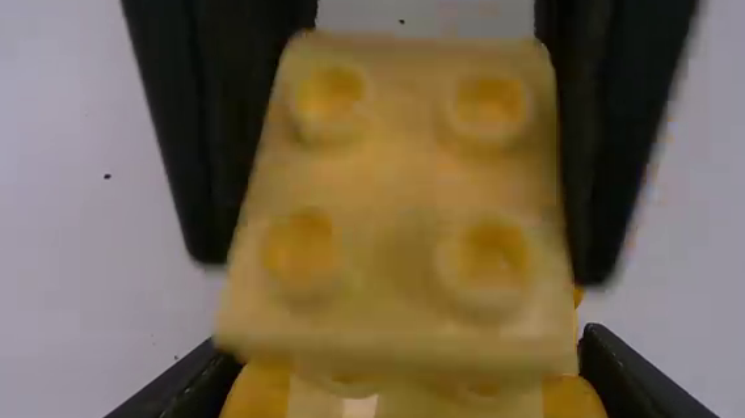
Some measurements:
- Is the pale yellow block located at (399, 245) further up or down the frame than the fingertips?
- up
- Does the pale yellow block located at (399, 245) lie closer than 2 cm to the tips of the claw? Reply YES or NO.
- NO
